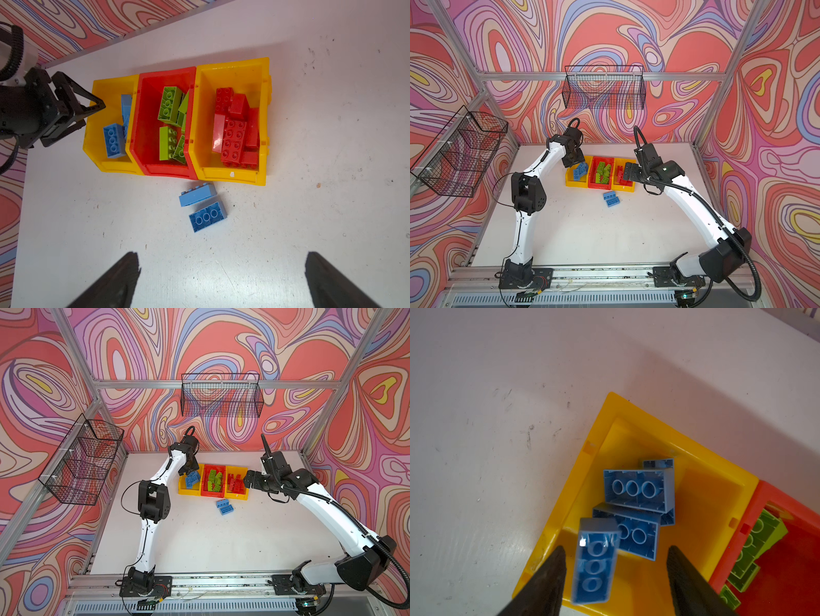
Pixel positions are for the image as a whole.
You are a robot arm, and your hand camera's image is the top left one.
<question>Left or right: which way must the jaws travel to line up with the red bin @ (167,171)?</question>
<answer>left</answer>
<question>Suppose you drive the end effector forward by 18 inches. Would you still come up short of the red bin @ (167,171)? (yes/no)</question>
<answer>No.</answer>
